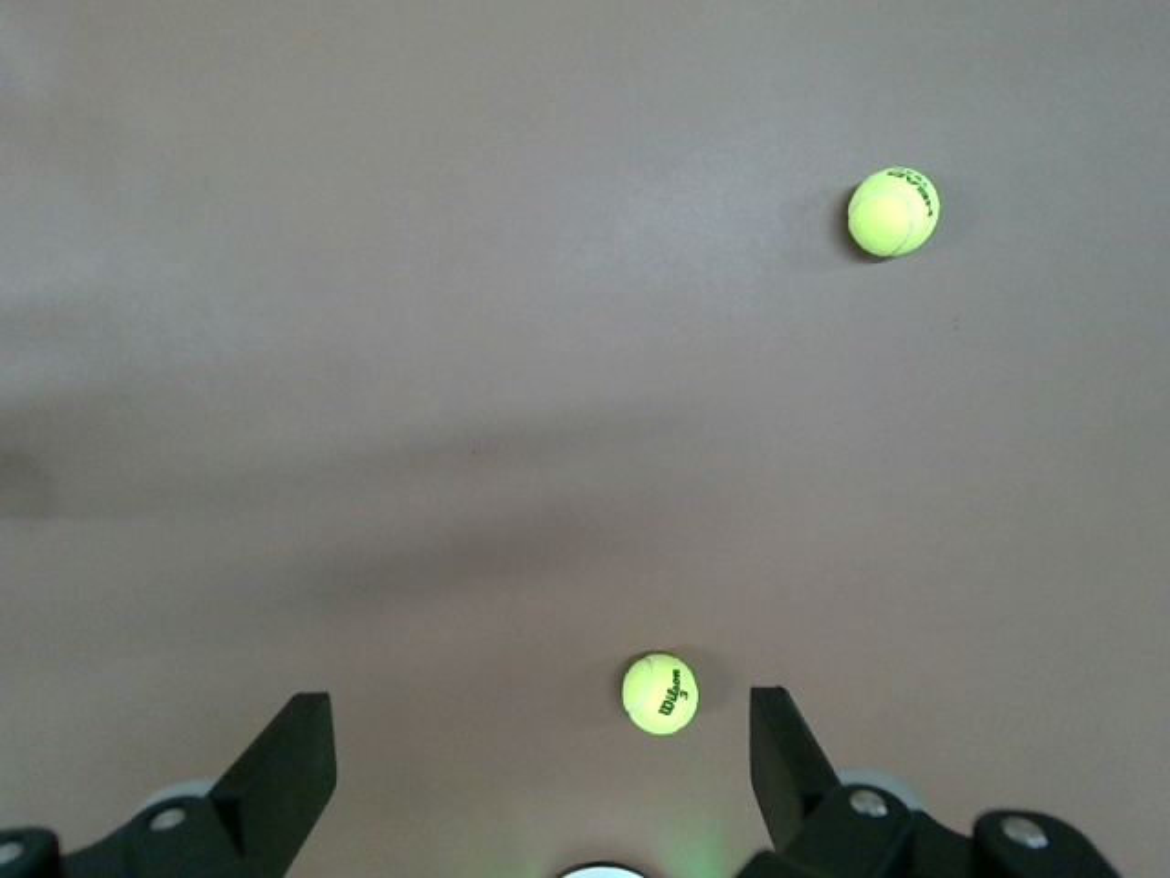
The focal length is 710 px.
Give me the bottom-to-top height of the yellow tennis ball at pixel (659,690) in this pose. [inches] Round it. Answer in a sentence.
As it sits, the yellow tennis ball at pixel (659,690) is 2 inches tall.

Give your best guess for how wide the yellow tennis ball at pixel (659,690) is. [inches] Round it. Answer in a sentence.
The real-world width of the yellow tennis ball at pixel (659,690) is close to 3 inches.

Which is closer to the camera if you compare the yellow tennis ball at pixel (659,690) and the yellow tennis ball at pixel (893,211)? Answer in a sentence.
Comparing how far the yellow tennis ball at pixel (659,690) and the yellow tennis ball at pixel (893,211) are from the camera, the nearer is the yellow tennis ball at pixel (893,211).

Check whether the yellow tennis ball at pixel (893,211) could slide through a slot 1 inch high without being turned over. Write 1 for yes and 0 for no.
0

